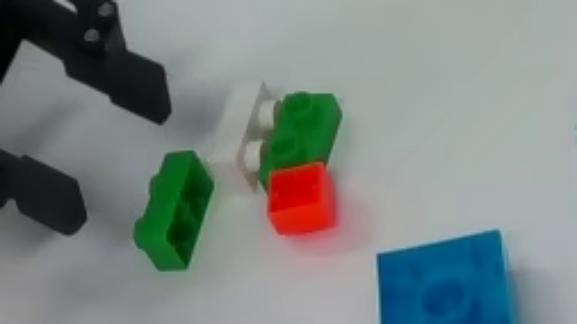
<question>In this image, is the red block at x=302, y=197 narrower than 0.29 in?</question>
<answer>nope</answer>
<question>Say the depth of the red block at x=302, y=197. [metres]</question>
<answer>0.378 m from the camera.</answer>
